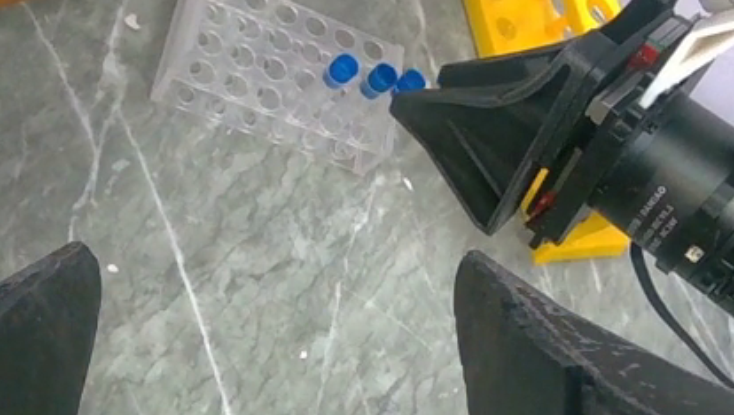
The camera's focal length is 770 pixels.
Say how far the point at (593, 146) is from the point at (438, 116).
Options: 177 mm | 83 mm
83 mm
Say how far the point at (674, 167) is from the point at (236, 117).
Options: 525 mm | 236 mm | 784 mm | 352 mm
236 mm
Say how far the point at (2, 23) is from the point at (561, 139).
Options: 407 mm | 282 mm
282 mm
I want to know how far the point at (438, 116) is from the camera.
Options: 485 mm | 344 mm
344 mm
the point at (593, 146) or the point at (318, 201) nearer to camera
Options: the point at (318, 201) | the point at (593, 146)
the point at (593, 146)
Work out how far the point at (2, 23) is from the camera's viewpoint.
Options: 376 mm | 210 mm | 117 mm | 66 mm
376 mm
